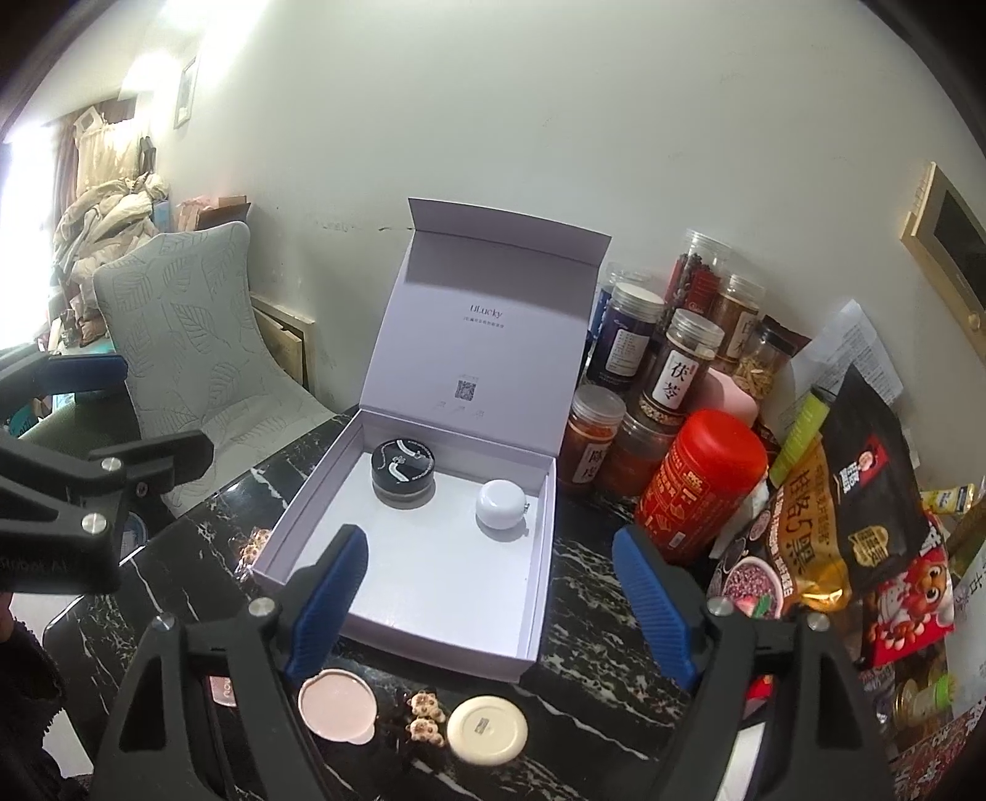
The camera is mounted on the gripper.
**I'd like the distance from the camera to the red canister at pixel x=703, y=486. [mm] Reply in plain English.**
Measured from the camera, the red canister at pixel x=703, y=486 is 311 millimeters away.

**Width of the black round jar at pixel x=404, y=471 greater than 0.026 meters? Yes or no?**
Yes.

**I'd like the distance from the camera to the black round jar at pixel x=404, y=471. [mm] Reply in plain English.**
The black round jar at pixel x=404, y=471 has a depth from the camera of 371 millimeters.

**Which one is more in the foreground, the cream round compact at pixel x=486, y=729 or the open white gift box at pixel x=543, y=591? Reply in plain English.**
Comparing the cream round compact at pixel x=486, y=729 with the open white gift box at pixel x=543, y=591, the nearer to the camera is the cream round compact.

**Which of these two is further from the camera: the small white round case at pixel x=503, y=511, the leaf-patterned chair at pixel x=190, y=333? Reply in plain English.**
Comparing the small white round case at pixel x=503, y=511 with the leaf-patterned chair at pixel x=190, y=333, the object at greater depth is the leaf-patterned chair.

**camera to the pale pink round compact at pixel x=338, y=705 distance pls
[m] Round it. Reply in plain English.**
Looking through the camera, the pale pink round compact at pixel x=338, y=705 is about 0.20 meters away.

